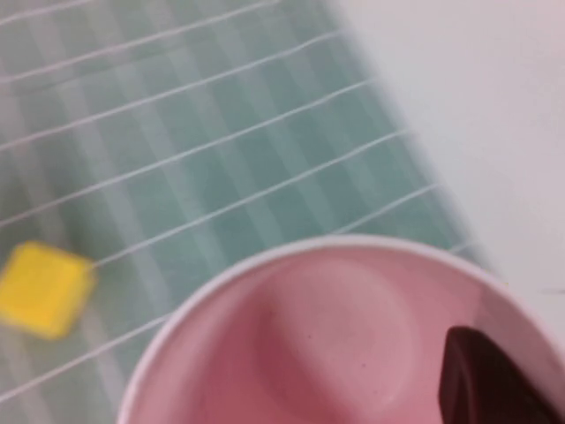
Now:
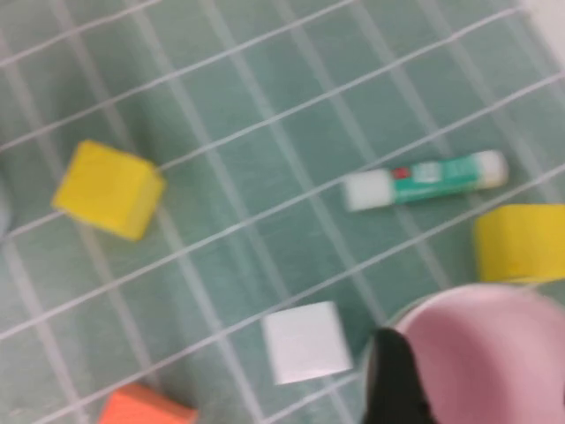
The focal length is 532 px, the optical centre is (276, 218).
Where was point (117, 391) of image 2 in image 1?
out of view
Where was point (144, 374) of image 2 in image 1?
out of view
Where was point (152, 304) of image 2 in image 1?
[63, 402]
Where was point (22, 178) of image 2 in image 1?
out of view
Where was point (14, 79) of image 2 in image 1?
out of view
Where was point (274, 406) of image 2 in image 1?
out of view
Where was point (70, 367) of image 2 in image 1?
out of view
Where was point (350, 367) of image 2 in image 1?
out of view
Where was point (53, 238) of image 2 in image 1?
out of view
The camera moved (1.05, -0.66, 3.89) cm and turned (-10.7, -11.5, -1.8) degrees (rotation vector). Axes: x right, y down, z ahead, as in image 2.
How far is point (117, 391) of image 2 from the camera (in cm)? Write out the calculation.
In image 1: out of view, so can't triangulate
Depth ≈ 24.9 cm
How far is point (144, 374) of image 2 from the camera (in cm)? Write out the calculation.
In image 1: out of view, so can't triangulate
Depth ≈ 28.1 cm
